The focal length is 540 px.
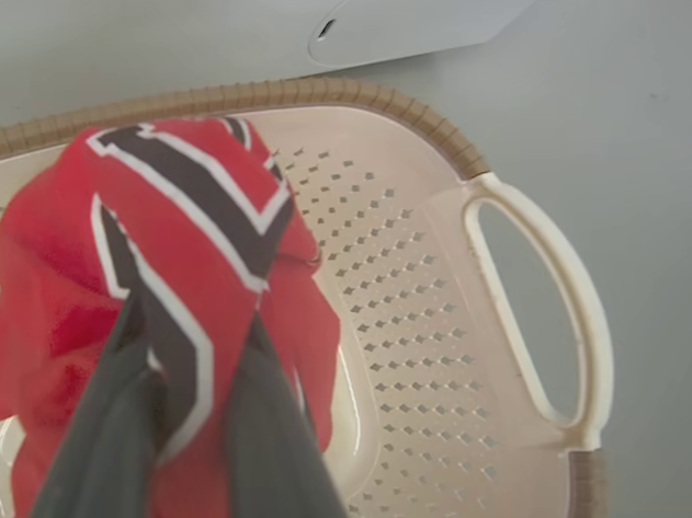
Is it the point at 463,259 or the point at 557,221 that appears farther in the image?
the point at 557,221

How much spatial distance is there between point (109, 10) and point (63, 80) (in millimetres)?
65

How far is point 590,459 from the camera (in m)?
0.251

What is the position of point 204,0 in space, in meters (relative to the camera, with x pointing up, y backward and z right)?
(0.125, -0.249, -0.066)

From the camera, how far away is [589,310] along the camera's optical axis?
0.813 feet

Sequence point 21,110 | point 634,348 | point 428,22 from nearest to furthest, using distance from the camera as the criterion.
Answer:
point 21,110 → point 428,22 → point 634,348

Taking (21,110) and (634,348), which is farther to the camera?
(634,348)

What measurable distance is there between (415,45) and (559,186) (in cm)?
16.6

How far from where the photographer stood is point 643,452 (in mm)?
441

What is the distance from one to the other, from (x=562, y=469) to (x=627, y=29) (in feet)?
1.385

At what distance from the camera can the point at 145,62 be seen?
0.927 ft

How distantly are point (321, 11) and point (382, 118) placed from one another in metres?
0.085

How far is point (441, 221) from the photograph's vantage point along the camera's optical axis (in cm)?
29.6

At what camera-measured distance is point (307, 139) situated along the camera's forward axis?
0.891ft

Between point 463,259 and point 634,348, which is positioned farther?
point 634,348

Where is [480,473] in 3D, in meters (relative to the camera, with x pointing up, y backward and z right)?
(-0.107, -0.297, 0.064)

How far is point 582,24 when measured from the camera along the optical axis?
51.5 centimetres

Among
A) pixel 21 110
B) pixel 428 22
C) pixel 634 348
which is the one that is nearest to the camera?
pixel 21 110

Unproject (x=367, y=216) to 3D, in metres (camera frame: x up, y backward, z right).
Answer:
(0.025, -0.330, 0.011)

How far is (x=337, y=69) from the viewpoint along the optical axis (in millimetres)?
376

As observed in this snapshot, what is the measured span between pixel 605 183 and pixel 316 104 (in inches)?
12.42

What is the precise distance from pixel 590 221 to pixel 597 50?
156 mm

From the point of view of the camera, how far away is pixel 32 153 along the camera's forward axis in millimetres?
204
